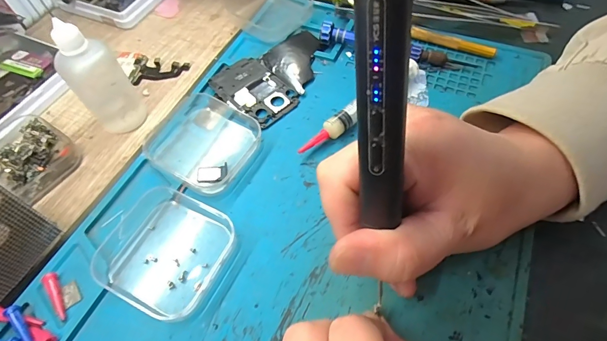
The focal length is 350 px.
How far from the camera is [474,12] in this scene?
0.307 meters

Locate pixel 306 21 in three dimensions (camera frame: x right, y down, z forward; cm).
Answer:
(0.3, -13.3, 31.5)

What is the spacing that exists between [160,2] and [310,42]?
169mm

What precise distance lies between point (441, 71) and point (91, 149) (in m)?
0.274

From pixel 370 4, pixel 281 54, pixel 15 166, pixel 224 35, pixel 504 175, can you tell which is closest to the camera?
pixel 370 4

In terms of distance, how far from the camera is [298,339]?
13.6 centimetres

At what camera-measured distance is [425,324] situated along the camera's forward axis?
0.180 meters

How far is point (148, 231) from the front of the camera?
0.210m

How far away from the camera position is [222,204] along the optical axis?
0.726 ft

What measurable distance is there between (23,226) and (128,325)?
0.079 m

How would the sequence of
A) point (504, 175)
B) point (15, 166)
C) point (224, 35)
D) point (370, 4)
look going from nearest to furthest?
1. point (370, 4)
2. point (504, 175)
3. point (15, 166)
4. point (224, 35)

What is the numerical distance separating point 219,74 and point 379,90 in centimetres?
19.7

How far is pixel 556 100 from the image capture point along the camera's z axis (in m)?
0.194

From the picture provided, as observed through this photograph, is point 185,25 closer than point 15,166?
No

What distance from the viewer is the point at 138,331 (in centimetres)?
18.3

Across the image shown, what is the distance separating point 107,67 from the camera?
0.749 feet

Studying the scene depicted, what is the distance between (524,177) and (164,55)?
289mm

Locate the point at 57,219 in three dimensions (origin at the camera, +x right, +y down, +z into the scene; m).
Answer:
(-0.160, 0.032, 0.228)

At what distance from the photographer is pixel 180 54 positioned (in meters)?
0.311

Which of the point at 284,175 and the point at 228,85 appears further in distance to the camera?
the point at 228,85

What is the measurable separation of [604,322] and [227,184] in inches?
8.68

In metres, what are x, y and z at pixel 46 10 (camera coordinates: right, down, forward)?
(-0.254, -0.159, 0.347)

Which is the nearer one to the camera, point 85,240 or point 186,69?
point 85,240
